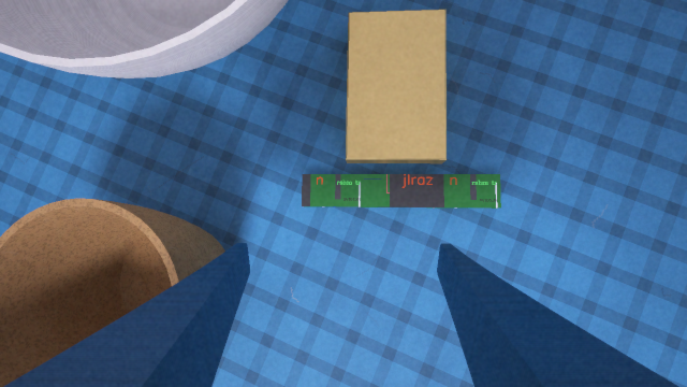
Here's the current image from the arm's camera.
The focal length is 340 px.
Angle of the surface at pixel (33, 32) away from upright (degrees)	25
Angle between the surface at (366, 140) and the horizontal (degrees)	0
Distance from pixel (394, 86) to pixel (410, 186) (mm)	51
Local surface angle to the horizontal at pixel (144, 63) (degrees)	80
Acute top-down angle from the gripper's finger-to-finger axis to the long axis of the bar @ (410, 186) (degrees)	0
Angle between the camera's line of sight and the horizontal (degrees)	83
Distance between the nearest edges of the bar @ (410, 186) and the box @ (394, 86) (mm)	6
